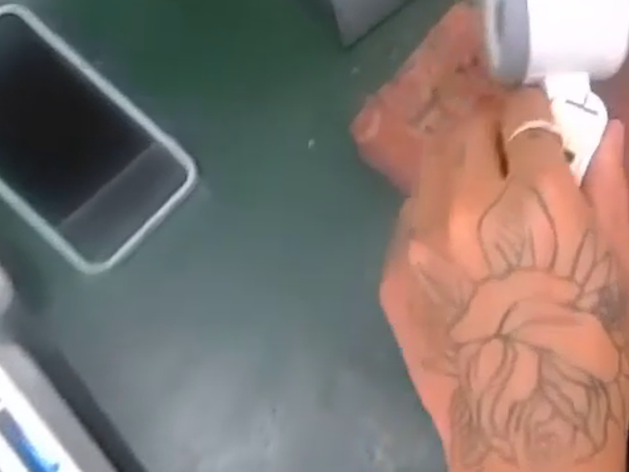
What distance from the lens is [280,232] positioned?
16.29 inches

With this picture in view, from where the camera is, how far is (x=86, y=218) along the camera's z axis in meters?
0.430

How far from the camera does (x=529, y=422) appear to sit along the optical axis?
0.252 m

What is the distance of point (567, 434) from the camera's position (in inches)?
9.82

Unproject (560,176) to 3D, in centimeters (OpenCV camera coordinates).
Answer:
(8.2, -1.9, 25.5)

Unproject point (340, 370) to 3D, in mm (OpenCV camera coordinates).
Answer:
(15, 64, 404)

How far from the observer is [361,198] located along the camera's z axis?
41.5 cm

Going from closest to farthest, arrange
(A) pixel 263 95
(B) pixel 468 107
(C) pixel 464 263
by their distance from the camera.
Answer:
(C) pixel 464 263
(B) pixel 468 107
(A) pixel 263 95

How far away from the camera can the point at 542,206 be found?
249 millimetres

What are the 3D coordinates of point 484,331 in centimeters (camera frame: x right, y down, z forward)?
(5.5, 3.0, 25.7)

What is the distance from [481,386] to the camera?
25.9 centimetres

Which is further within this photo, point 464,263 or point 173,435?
point 173,435

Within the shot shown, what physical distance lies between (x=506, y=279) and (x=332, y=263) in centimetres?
16.6

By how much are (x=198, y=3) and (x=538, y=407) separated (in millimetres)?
307

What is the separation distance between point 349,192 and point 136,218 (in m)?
0.106

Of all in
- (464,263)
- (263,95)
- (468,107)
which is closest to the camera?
(464,263)

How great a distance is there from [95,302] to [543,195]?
24.8 cm

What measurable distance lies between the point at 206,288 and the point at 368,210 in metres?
0.086

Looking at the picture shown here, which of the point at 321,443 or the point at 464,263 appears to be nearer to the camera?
the point at 464,263

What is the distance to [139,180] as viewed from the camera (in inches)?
16.92

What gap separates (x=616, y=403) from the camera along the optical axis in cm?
25.3

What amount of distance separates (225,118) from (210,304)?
0.095m
